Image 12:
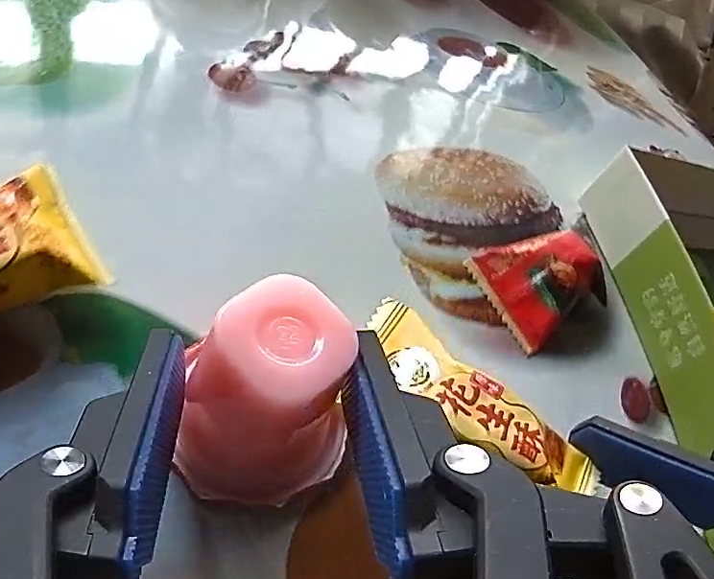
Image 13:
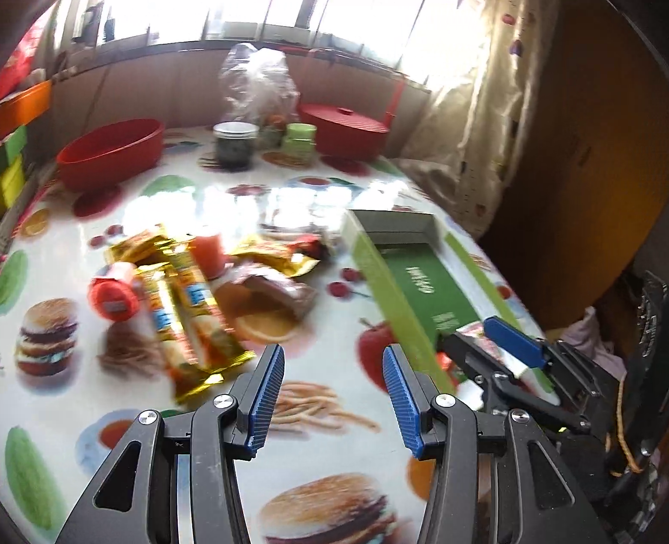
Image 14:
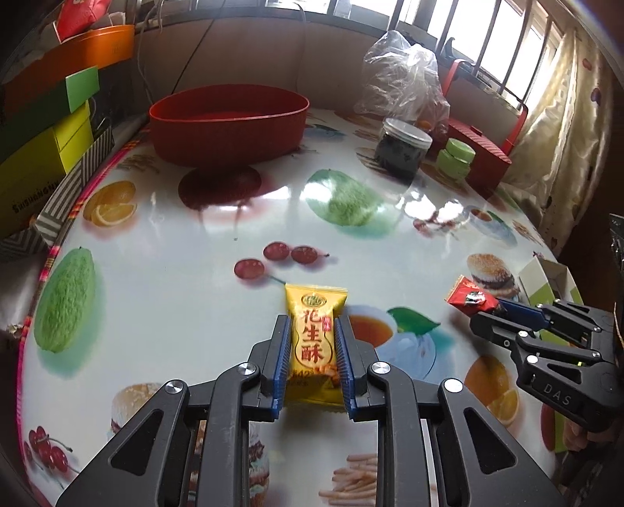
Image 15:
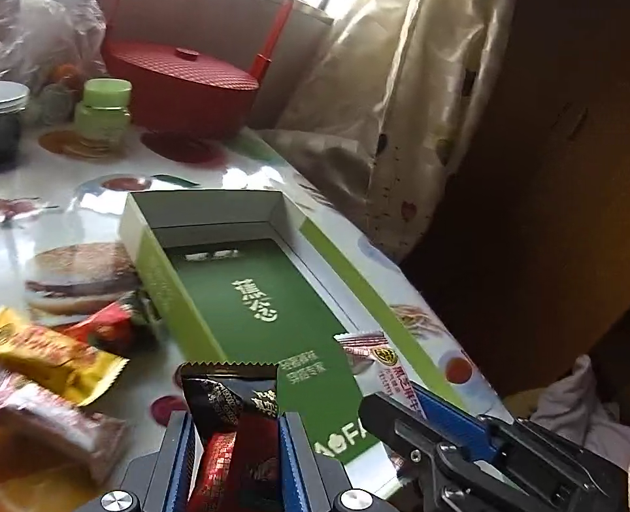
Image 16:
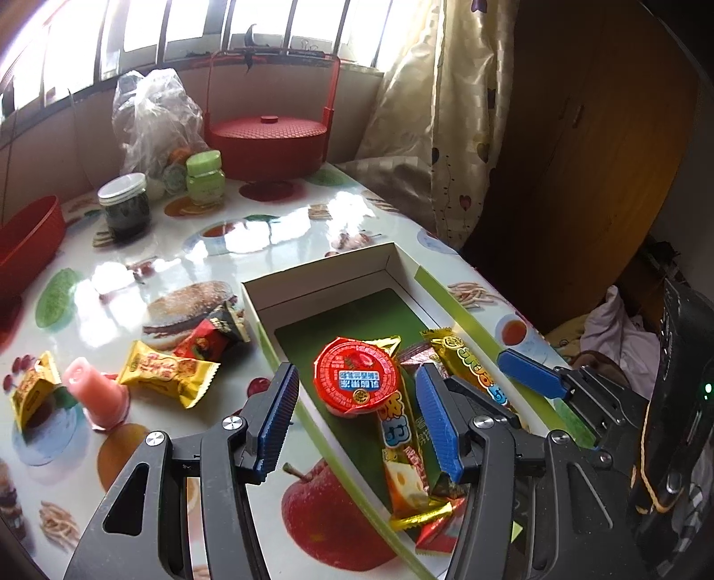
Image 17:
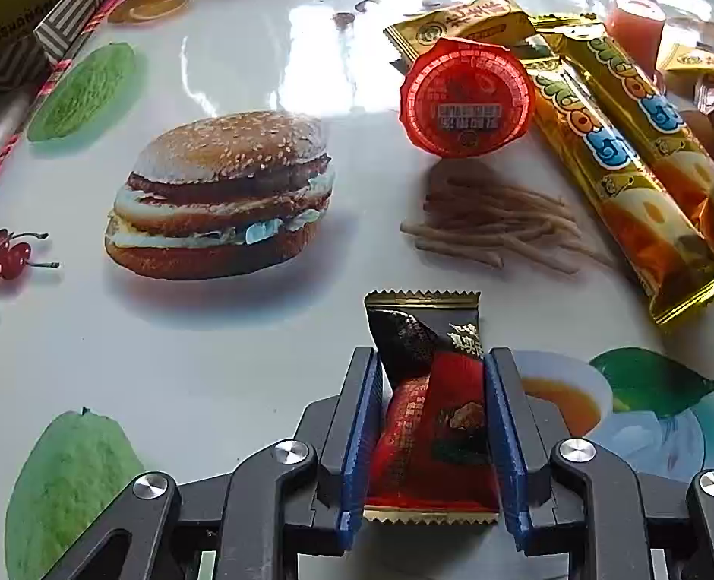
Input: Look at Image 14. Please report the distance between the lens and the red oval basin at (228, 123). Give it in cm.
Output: 19.1 cm
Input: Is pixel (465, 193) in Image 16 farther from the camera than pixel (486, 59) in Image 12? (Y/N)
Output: Y
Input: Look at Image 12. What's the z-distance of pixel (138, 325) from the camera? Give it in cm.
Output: 14.0 cm
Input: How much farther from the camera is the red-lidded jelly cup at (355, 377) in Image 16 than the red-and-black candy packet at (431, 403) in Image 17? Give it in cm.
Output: 3.8 cm
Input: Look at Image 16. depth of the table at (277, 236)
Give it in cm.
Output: 29.2 cm
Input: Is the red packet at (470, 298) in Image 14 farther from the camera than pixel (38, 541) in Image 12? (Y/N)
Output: Y
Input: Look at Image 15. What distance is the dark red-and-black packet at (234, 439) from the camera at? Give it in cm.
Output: 10.1 cm
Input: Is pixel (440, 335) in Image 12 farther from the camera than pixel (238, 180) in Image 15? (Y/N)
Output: N
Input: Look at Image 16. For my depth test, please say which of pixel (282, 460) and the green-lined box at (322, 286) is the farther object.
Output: the green-lined box at (322, 286)
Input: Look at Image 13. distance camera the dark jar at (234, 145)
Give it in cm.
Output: 36.5 cm
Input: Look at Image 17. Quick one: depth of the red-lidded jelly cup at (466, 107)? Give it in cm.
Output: 15.0 cm
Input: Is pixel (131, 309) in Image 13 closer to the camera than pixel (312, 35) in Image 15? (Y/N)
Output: Y
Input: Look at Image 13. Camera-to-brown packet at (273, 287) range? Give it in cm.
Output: 21.8 cm
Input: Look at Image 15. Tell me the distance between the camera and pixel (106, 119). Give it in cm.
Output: 34.5 cm
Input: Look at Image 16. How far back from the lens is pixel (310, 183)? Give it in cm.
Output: 40.5 cm
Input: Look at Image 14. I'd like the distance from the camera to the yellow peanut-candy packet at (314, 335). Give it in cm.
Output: 11.1 cm
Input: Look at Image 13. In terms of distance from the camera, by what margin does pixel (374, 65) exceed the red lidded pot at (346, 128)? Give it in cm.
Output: 11.7 cm
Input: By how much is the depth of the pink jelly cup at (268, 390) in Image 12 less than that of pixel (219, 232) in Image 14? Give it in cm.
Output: 7.4 cm
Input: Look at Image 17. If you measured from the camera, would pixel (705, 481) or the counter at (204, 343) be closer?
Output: pixel (705, 481)
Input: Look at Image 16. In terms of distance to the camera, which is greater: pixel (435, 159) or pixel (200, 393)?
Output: pixel (435, 159)
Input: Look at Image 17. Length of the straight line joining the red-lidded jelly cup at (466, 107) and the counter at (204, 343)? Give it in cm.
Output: 11.8 cm
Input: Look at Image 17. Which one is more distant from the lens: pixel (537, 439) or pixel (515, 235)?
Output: pixel (515, 235)
